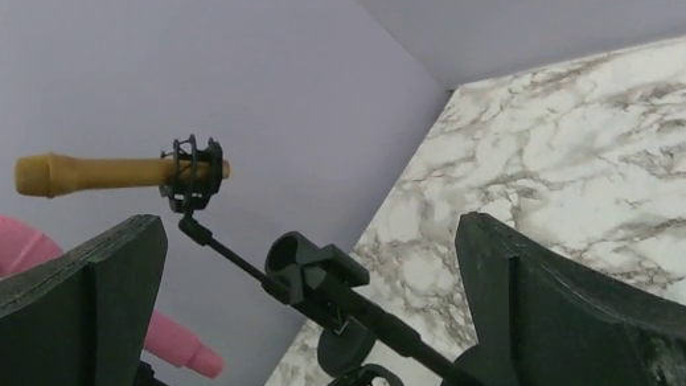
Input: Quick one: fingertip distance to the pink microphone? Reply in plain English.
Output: Roughly 35.3 cm.
